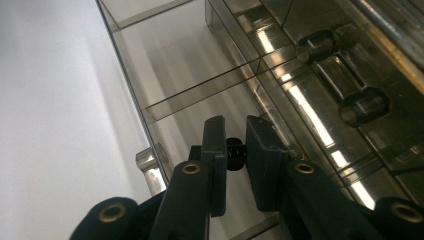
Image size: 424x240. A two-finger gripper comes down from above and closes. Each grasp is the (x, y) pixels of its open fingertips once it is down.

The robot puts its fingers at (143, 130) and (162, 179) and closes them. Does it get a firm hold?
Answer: No

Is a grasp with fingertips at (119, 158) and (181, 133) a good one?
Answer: Yes

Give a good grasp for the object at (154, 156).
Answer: [[120, 166], [180, 136]]

